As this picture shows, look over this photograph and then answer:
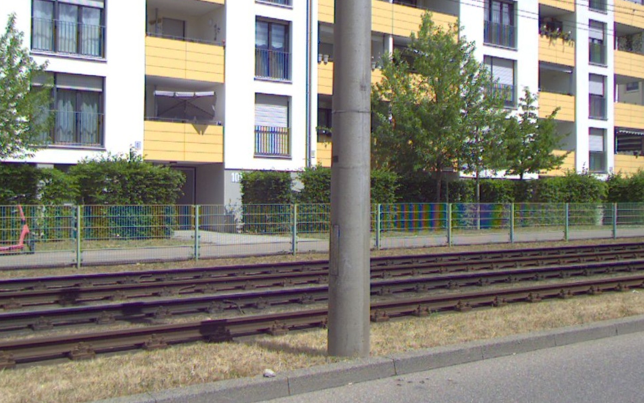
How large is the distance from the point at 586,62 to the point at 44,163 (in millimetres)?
28730

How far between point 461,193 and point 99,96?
1515cm

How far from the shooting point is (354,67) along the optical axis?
5644 mm

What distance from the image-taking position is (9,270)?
10807 mm

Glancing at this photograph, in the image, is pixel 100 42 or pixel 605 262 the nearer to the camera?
pixel 605 262

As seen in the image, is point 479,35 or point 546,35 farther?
point 546,35

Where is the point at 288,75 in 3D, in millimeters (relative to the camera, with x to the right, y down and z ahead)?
(-1309, -4555, 24847)

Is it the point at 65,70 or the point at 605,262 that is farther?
the point at 65,70

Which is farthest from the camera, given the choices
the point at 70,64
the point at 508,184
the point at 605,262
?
the point at 508,184

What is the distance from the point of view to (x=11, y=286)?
31.2ft

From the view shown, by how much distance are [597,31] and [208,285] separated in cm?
3338

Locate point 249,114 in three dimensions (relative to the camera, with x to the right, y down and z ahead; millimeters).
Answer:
(-2658, -3032, 23788)

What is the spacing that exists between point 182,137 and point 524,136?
50.1 feet

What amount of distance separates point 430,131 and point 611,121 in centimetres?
1916

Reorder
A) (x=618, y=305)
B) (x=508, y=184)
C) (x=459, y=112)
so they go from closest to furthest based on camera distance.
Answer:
1. (x=618, y=305)
2. (x=459, y=112)
3. (x=508, y=184)

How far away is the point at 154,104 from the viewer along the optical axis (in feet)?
73.9

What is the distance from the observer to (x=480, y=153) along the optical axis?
26.4 metres

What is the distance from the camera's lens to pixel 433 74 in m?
25.4

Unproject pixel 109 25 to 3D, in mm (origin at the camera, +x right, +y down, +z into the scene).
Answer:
(-6857, -5445, 20480)

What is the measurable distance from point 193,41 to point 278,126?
4509 mm

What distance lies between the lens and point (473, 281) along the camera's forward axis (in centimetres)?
1170

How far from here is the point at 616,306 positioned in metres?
8.50

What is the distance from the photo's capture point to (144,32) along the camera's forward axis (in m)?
21.2
